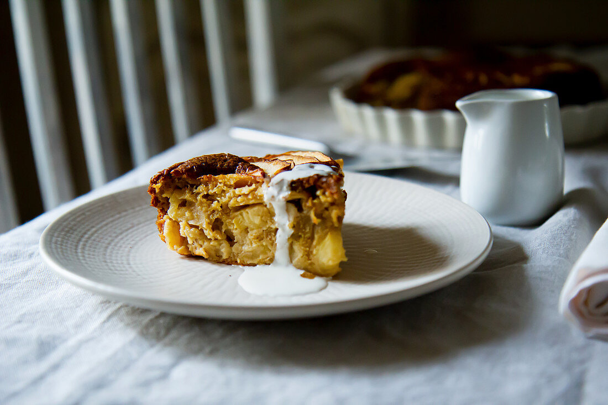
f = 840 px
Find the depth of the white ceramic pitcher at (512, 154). 44.1 centimetres
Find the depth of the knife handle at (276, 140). 59.8 centimetres
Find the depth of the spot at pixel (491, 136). 44.6 centimetres
